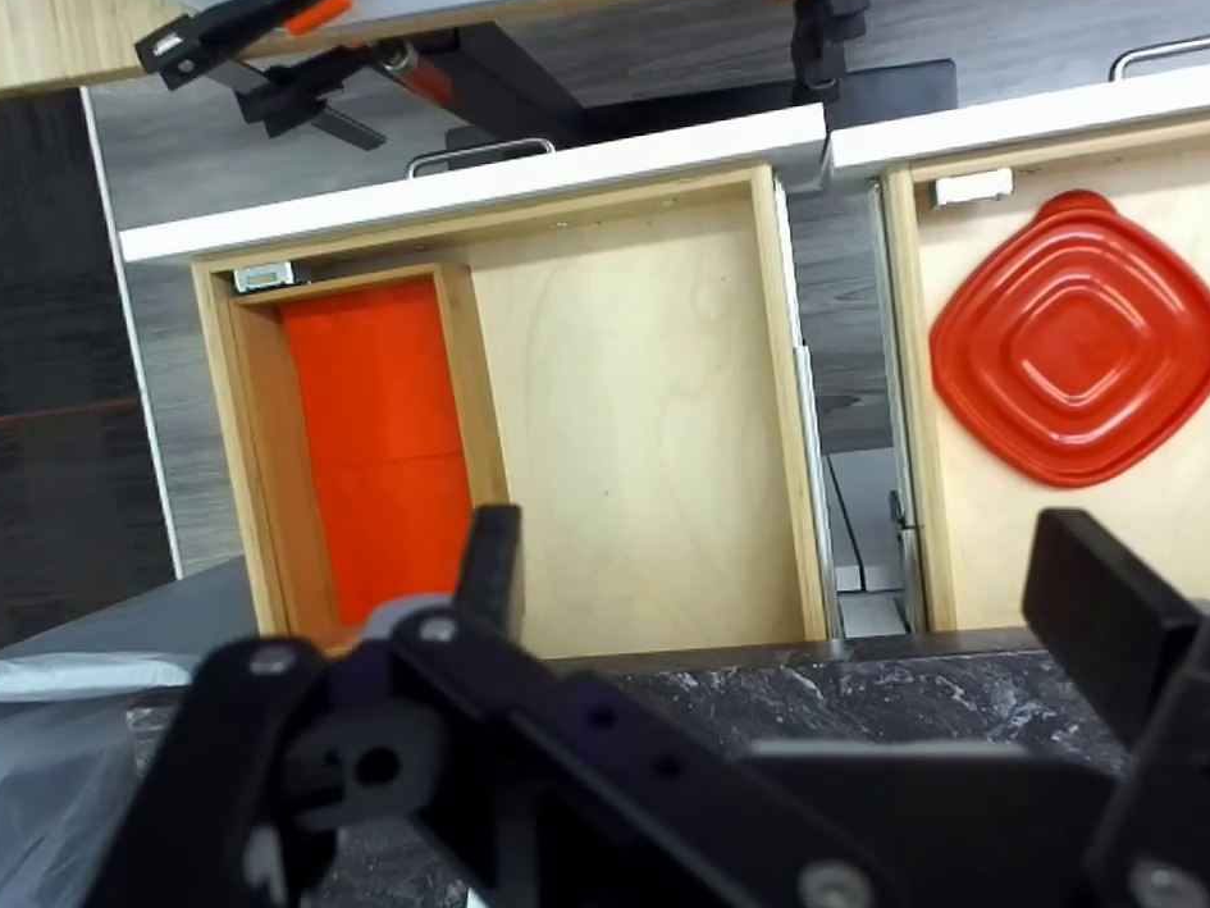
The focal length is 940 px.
* **the red plastic lid width, estimated:** 16 centimetres.
* **the wooden divider distance to camera:** 65 centimetres.
* **distance from camera to the pale plastic liner:** 82 centimetres.
